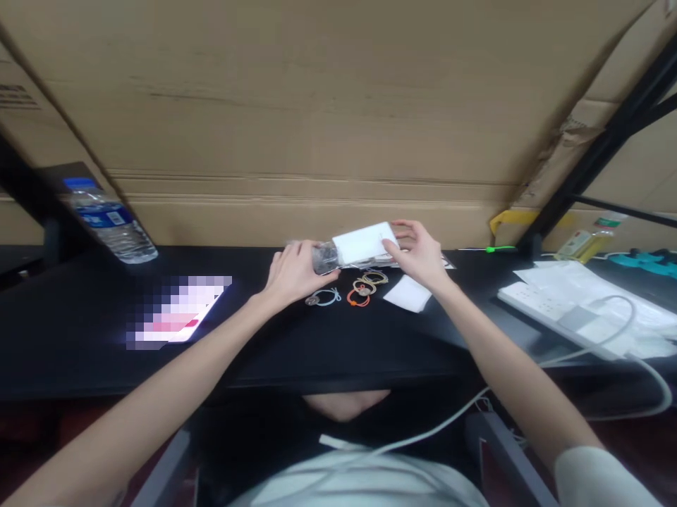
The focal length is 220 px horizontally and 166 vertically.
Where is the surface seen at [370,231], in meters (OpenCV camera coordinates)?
(0.058, -0.053, 0.375)

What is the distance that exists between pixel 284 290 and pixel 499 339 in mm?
307

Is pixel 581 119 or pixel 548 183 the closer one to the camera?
pixel 581 119

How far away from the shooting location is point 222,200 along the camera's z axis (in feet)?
1.77

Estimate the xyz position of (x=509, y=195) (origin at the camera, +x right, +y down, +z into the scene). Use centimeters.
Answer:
(44.2, -20.0, 51.2)

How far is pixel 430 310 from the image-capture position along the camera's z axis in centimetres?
38.1

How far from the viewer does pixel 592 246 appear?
0.51 m

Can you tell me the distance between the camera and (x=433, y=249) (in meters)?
0.32

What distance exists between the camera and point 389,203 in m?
0.51

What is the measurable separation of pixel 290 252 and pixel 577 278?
0.63 meters

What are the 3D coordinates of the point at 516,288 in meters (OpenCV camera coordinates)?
(0.361, 0.092, 0.406)

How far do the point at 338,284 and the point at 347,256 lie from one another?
94mm

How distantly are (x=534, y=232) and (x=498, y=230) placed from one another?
0.313ft

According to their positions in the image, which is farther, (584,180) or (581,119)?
(584,180)

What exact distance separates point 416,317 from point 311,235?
0.35 metres

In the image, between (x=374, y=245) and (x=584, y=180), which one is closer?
(x=374, y=245)

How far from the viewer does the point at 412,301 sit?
399mm

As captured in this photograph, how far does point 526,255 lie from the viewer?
0.55m

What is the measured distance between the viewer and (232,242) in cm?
59.3

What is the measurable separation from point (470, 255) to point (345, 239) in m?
0.43

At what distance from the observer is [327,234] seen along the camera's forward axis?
1.841 ft
